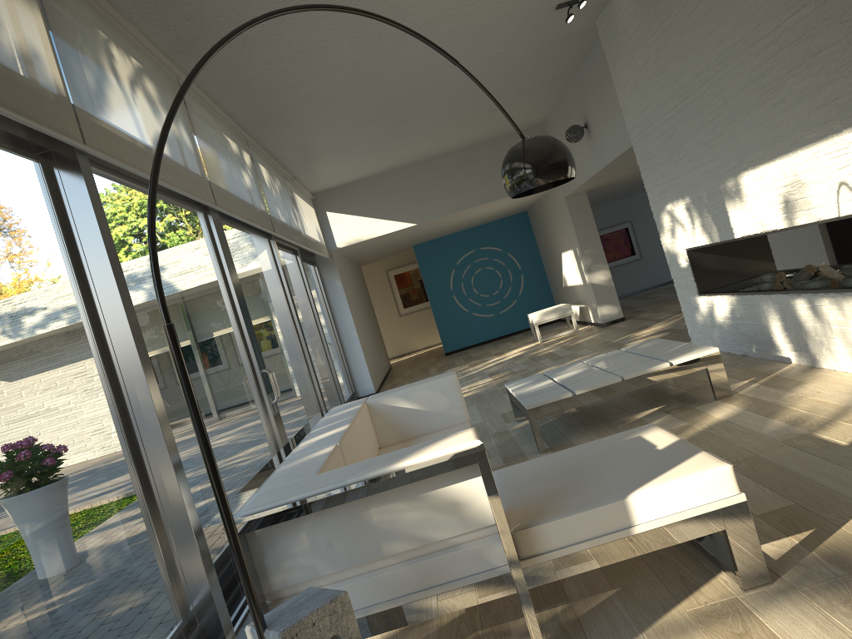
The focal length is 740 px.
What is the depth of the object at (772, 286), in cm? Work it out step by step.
Edges: (756, 287), (783, 285)
True size ≈ 19.7 cm
Apparent size = √((783 - 756)² + (287 - 285)²) = 27 px
Distance from the camera = focal length · true size / apparent size = 740 · 19.7 / 27 = 539.9 cm
